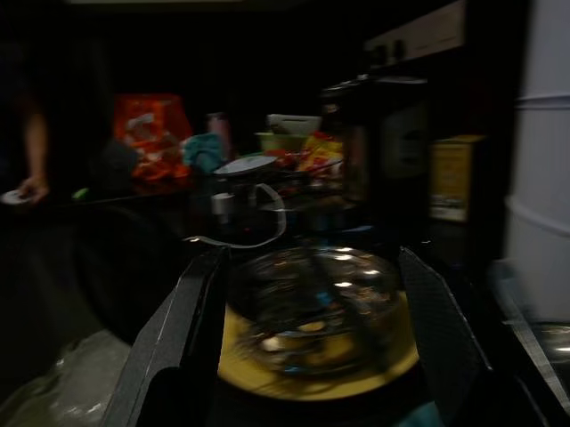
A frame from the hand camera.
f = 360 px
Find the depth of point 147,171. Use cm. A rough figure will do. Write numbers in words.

one hundred twenty-three centimetres

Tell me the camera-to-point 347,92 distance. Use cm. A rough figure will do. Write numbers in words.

fifty-nine centimetres

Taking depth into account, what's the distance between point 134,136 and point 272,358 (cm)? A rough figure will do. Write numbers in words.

one hundred eleven centimetres

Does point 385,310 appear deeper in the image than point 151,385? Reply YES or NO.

YES

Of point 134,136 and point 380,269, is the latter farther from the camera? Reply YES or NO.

NO

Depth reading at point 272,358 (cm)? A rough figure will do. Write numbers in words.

twenty-nine centimetres

